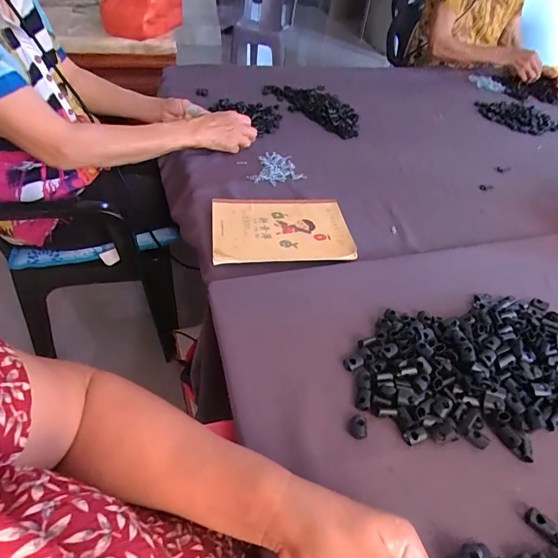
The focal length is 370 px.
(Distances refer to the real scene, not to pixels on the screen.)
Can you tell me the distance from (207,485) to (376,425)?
0.570 ft

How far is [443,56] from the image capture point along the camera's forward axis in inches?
55.10

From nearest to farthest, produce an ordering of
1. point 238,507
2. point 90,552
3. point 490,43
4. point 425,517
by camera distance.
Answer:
point 90,552
point 238,507
point 425,517
point 490,43

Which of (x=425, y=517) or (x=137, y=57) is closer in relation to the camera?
(x=425, y=517)

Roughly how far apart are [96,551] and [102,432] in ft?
0.426

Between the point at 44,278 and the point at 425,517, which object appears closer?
the point at 425,517

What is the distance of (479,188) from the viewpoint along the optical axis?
2.555 ft

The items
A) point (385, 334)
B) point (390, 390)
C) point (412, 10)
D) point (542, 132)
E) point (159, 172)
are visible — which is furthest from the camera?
point (412, 10)

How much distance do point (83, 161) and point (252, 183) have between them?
0.279m

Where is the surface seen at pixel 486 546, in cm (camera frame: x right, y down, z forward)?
(17.1, 22.0, 30.7)

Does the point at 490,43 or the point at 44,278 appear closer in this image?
the point at 44,278

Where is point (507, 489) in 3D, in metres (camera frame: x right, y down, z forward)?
(0.206, 0.190, 0.338)

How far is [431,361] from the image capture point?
40.3 cm

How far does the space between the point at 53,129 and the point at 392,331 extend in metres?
0.538

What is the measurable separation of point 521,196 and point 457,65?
962mm

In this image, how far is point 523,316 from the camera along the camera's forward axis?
471mm

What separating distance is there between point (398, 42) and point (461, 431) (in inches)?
77.83

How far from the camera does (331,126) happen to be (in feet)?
2.972

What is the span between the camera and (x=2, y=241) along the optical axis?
2.428 ft

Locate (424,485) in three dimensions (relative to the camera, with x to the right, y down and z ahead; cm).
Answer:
(13.1, 18.5, 33.6)

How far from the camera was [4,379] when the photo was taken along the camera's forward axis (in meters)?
0.212

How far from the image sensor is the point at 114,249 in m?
0.764

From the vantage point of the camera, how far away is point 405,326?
43.9cm
